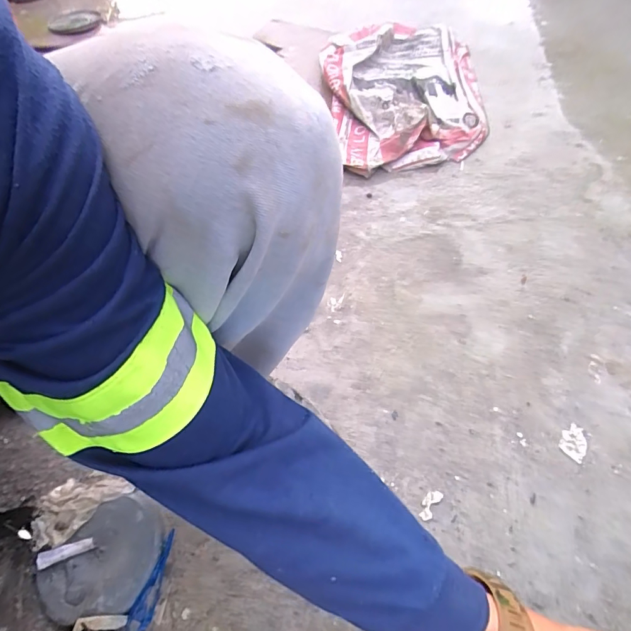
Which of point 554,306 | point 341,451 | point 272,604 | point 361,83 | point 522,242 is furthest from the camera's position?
point 361,83

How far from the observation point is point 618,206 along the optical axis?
78.0 centimetres

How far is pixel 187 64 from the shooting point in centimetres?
16.0

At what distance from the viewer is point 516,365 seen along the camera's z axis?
635 millimetres

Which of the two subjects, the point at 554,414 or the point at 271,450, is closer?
the point at 271,450

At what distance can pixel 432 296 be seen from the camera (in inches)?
27.71

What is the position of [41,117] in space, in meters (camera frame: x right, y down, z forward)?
(-0.094, -0.068, 0.144)

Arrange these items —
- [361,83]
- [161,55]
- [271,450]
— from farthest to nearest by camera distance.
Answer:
1. [361,83]
2. [271,450]
3. [161,55]

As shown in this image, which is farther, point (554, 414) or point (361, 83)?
point (361, 83)

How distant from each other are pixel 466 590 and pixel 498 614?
2.5 cm

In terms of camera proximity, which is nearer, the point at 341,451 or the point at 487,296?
the point at 341,451

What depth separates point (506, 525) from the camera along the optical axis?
1.736ft

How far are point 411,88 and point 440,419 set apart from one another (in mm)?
724

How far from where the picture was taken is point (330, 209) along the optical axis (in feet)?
0.70

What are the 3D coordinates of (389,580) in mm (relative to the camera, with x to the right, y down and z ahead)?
(46, 164, 260)

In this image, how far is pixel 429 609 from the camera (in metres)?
0.26

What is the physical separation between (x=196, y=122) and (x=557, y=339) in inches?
25.95

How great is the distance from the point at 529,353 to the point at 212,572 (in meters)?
0.54

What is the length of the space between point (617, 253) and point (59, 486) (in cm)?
94.8

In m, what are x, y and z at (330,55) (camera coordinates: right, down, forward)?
(0.037, -0.628, 1.016)

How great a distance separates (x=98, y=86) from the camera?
16.9cm

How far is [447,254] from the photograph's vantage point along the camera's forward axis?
742mm

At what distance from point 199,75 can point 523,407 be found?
603 millimetres
